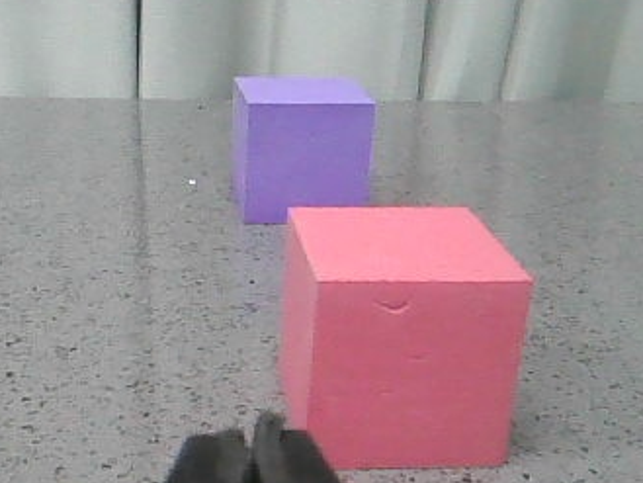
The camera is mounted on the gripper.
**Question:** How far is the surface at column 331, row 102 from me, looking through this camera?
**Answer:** 448 millimetres

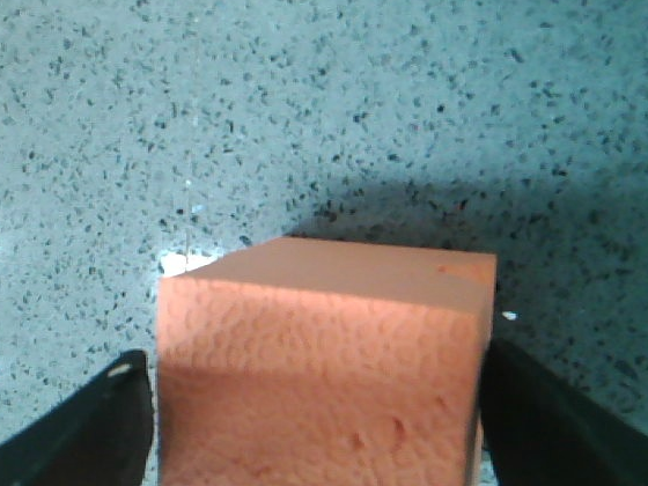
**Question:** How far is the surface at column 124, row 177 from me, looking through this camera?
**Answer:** 175 millimetres

